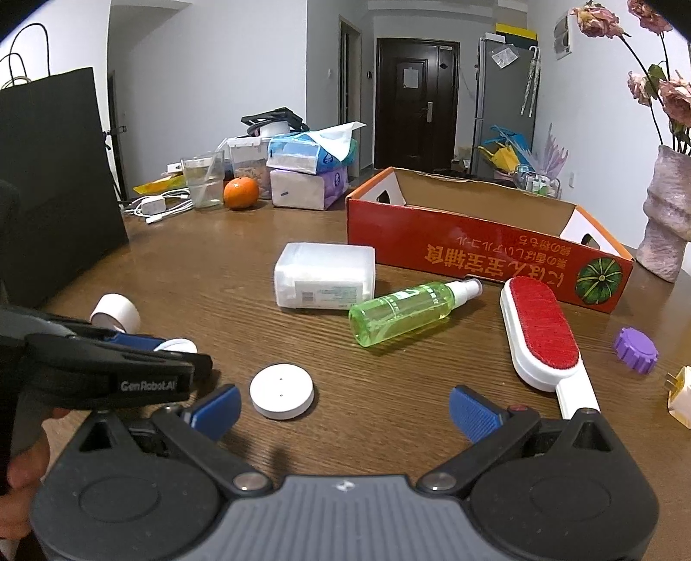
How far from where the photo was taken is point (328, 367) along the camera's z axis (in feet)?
0.732

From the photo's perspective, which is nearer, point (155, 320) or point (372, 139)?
point (155, 320)

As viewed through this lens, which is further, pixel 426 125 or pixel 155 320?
pixel 426 125

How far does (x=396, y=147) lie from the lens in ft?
13.911

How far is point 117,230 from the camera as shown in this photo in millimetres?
428

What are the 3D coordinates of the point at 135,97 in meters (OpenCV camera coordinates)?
(-2.524, -2.561, 2.579)

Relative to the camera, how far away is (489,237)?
0.938ft

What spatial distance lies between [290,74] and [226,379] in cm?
286.6

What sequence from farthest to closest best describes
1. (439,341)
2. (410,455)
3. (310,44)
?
(310,44) > (439,341) > (410,455)

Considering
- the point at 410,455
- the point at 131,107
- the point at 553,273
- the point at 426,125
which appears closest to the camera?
the point at 410,455

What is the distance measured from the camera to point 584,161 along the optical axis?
1.202m

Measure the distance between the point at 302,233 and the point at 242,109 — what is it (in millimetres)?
2818

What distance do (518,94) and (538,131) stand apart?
41.3 centimetres

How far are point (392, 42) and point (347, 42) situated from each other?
1012 mm

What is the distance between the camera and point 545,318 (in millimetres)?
222

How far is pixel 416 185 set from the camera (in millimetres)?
492

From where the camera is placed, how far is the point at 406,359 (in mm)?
230

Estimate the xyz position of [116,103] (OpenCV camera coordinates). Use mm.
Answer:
(-2961, -2683, 2671)

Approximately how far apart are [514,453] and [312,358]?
0.571 ft

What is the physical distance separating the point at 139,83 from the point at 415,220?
419.8 cm

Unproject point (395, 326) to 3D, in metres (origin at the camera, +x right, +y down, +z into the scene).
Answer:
(0.035, 0.011, 0.232)

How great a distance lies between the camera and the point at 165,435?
0.070 metres
